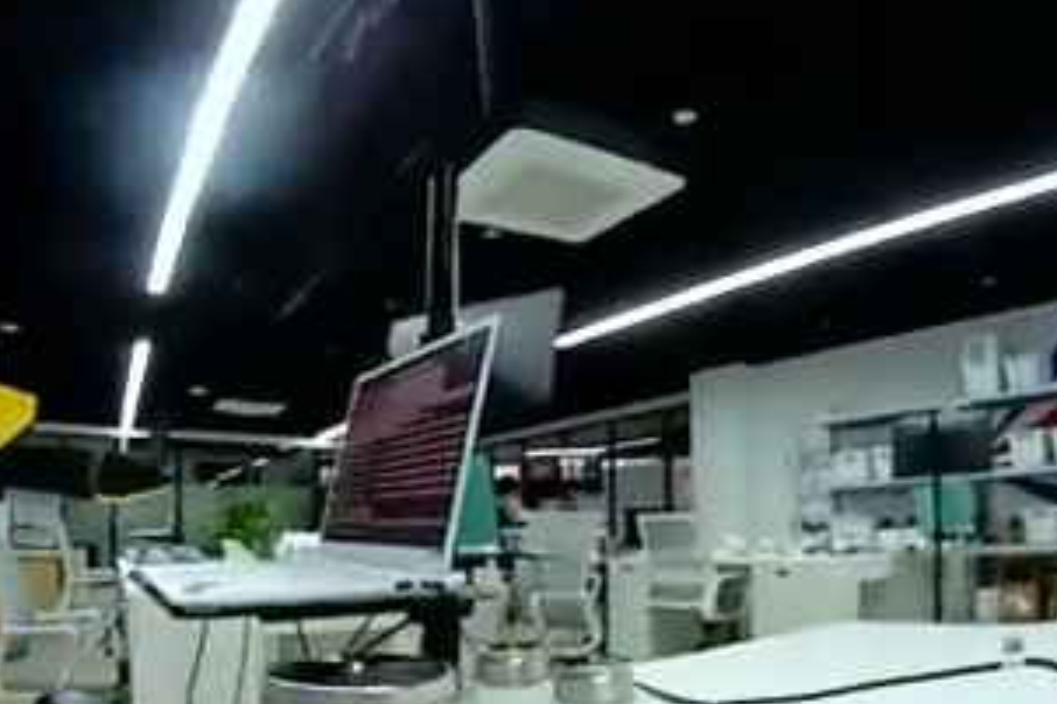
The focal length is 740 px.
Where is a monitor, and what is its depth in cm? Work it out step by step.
Pixel: (411, 422)
Edge pixels: (385, 547), (427, 348)
Span in the image = √((427 - 385)² + (547 - 348)²) = 203 px
Physical span ≈ 21.9 cm
Distance = focal length × physical span / span in the image = 740 × 21.9 / 203 = 79.8 cm
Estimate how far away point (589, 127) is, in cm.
289.5
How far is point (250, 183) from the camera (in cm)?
325.0
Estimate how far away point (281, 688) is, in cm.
16.9
